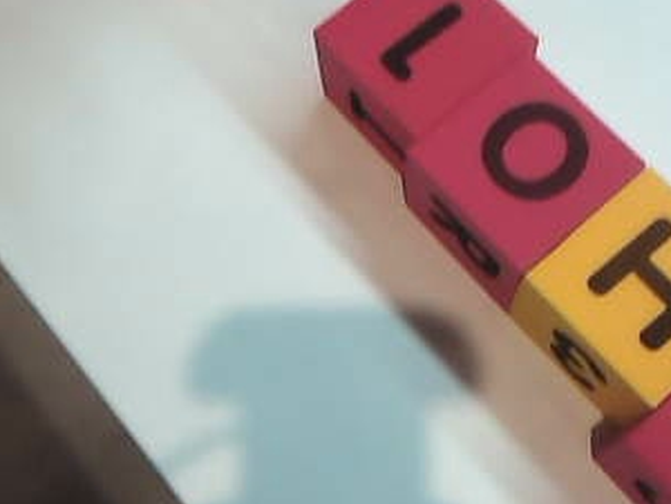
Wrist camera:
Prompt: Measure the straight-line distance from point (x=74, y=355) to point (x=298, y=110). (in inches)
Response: around 4.3 inches

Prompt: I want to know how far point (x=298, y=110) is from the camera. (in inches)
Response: around 13.7 inches

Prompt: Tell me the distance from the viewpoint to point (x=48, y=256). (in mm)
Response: around 339 millimetres

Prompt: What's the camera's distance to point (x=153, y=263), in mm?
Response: around 336 millimetres

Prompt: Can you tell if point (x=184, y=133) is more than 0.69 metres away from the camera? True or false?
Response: false

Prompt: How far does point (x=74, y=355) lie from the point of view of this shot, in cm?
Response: around 33.0 centimetres

